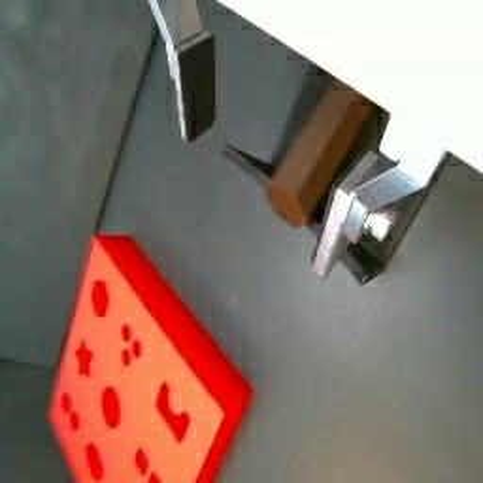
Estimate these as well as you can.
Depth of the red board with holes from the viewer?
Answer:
30.9 cm
